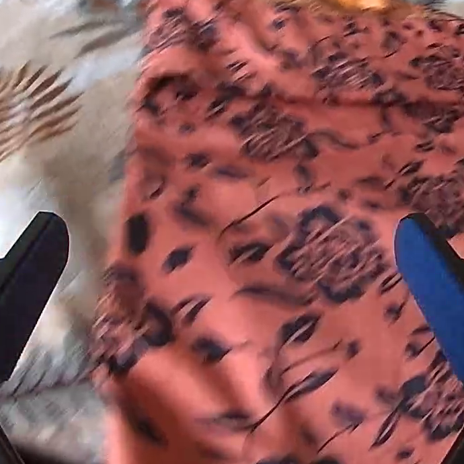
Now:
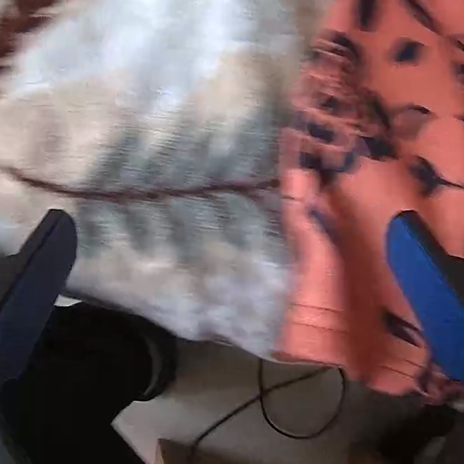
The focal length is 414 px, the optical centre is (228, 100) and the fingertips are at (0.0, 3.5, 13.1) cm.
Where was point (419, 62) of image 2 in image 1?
[193, 261]
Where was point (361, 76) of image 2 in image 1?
[140, 291]
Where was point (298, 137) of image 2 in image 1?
[98, 345]
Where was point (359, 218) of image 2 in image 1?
[151, 389]
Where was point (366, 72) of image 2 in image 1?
[144, 286]
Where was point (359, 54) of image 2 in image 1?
[135, 275]
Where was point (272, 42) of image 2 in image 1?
[70, 285]
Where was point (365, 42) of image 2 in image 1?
[140, 264]
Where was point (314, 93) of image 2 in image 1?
[104, 313]
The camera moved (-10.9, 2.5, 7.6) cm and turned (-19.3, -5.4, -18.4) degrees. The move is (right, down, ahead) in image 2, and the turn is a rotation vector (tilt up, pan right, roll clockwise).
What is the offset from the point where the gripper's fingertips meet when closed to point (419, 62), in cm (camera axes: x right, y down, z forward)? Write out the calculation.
Same point in image 1: (193, 261)
Lens distortion: too large to triangulate
Depth by eye ≈ 18.2 cm
Right of the camera ≈ 9.1 cm
Down from the camera ≈ -1.8 cm
Offset = (right, down, depth) − fingertips = (9.1, -1.8, 18.2) − (0.0, 3.5, 13.1) = (9.1, -5.3, 5.1) cm
Would the fingertips close on that exact spot? no
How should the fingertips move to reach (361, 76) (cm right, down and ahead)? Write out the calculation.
Same point in image 1: (140, 291)
Lens distortion: too large to triangulate
Depth by eye ≈ 17.1 cm
Right of the camera ≈ 5.7 cm
Down from the camera ≈ -1.0 cm
Offset = (right, down, depth) − fingertips = (5.7, -1.0, 17.1) − (0.0, 3.5, 13.1) = (5.7, -4.5, 4.0) cm
Would the fingertips close on that exact spot? no
